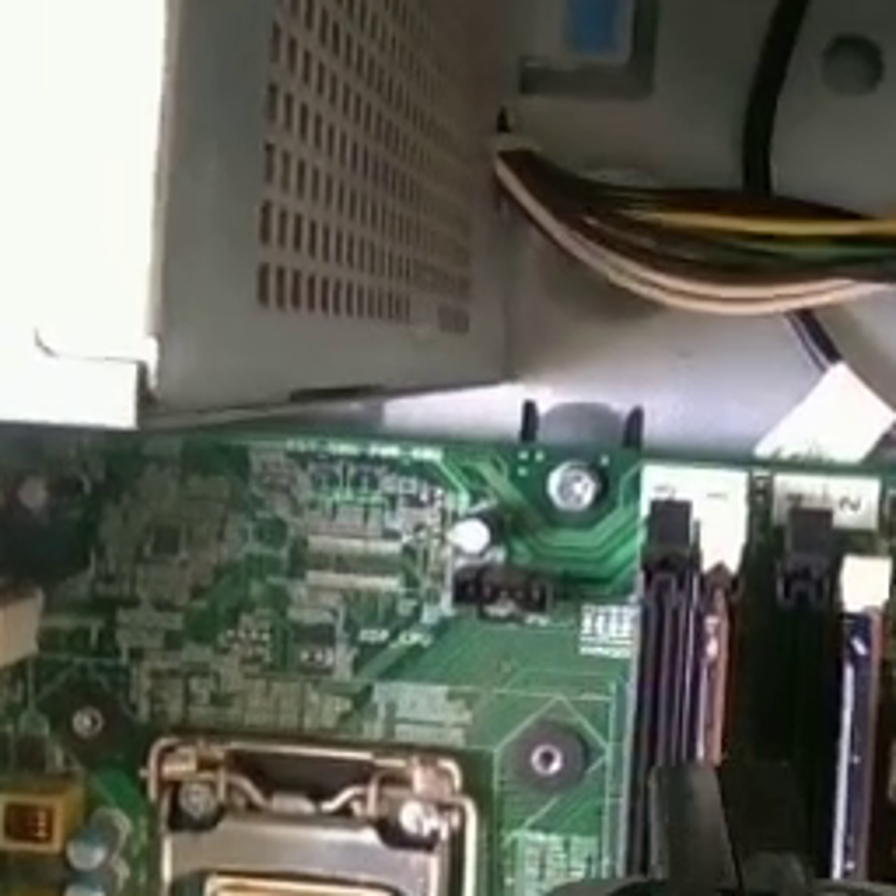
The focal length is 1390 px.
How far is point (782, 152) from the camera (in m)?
0.23
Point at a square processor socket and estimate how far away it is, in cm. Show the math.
Location: (295, 838)
Endpoints: (162, 871), (477, 861)
Apparent size = sqrt((477 - 162)^2 + (871 - 861)^2) = 315 px
True size ≈ 5.0 cm
Depth = focal length * true size / apparent size = 1390 * 5.0 / 315 = 22.1 cm
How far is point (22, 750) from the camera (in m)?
0.22
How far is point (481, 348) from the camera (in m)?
0.20
